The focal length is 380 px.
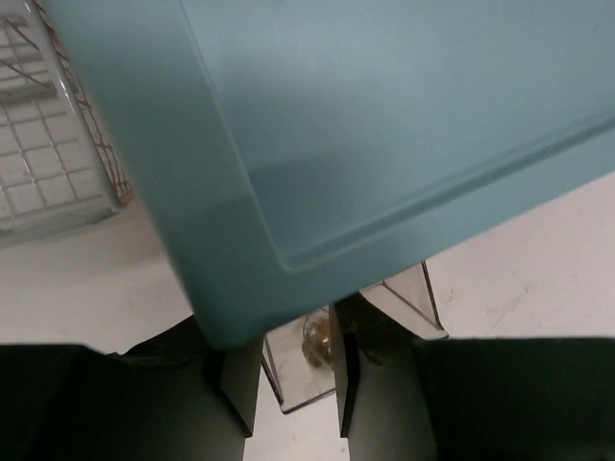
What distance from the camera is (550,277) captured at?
10.65 inches

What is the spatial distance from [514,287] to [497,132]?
23.5 cm

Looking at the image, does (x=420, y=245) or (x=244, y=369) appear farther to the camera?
(x=244, y=369)

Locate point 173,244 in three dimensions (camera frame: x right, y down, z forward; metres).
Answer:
(-0.020, 0.001, 0.054)

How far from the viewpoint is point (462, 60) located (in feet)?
0.198

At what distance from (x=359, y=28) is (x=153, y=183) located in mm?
37

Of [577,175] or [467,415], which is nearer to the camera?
[467,415]

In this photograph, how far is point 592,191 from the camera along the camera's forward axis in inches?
10.41

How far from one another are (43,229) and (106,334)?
0.062 metres

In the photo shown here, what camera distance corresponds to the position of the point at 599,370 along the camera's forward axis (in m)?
0.031

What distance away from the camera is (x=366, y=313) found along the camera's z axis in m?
0.095

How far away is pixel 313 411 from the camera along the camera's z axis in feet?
0.791

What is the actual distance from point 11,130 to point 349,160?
18.0 centimetres

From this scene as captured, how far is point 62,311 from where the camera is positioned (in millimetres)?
188

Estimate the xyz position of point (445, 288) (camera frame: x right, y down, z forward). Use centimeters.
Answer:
(9.0, 3.5, 24.8)

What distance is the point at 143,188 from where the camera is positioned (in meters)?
0.051

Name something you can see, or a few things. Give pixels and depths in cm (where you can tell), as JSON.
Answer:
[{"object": "clear drawer", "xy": [408, 303]}, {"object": "teal box", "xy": [384, 125], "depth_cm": 5.9}]

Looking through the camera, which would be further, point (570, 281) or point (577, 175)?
point (570, 281)
